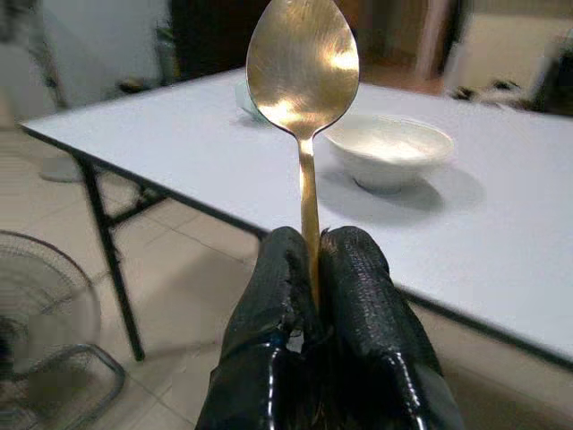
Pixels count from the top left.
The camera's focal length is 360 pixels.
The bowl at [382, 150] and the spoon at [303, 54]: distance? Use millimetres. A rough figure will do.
345
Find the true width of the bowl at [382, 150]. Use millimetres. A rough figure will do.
118
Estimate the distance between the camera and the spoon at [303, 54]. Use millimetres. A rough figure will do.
126
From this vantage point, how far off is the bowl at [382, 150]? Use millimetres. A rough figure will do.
451
